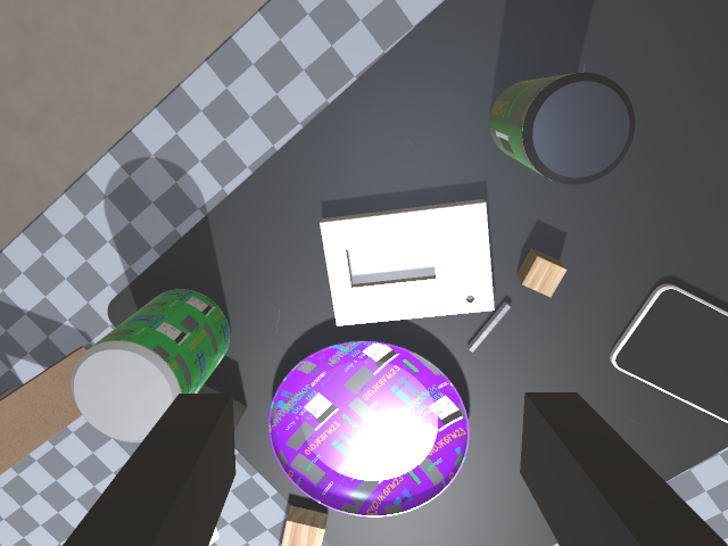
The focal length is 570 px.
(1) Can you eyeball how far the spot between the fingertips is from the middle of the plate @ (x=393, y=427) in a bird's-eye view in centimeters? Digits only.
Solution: 18
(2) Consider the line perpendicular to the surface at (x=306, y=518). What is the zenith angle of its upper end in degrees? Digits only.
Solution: 90
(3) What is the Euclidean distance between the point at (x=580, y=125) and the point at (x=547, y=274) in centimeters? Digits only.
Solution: 16
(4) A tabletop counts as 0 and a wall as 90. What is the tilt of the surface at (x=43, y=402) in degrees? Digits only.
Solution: 48
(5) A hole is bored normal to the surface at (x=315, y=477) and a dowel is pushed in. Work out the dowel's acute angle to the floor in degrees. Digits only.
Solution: 64
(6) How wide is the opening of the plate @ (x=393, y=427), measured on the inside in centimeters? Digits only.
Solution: 16
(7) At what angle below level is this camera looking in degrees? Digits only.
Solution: 72
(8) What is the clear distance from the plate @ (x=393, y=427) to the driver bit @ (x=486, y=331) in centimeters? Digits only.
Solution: 3
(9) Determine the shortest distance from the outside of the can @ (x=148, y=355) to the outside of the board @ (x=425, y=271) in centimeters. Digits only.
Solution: 9
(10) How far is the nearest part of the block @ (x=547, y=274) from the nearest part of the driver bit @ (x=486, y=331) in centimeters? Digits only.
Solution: 2
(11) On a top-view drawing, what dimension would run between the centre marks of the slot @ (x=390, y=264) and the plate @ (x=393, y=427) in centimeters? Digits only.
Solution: 14
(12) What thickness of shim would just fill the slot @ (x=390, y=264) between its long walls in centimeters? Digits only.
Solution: 3
